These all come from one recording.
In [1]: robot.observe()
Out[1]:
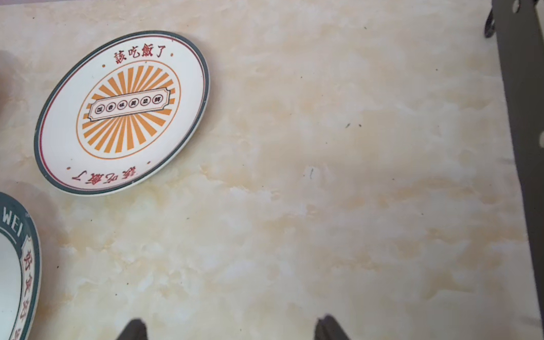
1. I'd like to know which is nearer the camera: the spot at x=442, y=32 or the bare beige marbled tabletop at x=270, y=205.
The bare beige marbled tabletop at x=270, y=205.
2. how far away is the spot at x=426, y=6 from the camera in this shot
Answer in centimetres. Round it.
32 cm.
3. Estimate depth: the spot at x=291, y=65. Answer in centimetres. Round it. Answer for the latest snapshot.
32 cm.
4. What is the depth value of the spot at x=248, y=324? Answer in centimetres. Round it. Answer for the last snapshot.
23 cm.
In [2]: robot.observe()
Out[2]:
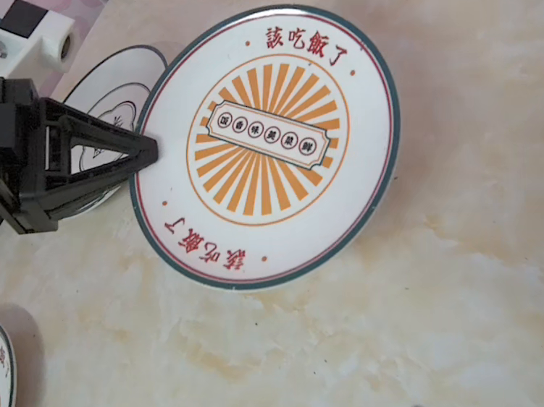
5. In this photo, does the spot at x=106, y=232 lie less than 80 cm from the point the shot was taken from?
Yes.
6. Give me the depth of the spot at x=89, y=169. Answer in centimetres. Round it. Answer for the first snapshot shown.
29 cm.
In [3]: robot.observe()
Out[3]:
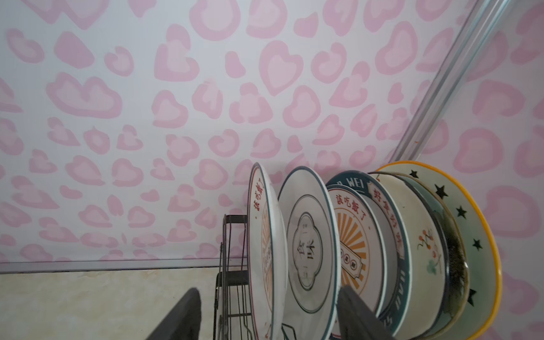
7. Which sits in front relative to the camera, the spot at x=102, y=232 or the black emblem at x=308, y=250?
The black emblem at x=308, y=250.
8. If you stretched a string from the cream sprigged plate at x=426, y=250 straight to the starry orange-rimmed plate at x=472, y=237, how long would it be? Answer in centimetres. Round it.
4 cm.
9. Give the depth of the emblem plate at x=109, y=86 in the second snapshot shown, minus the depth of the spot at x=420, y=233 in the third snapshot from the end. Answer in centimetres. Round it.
31 cm.
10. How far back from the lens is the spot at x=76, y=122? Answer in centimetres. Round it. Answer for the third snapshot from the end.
32 cm.
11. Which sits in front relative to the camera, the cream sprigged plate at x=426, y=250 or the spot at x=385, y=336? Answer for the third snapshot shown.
The spot at x=385, y=336.
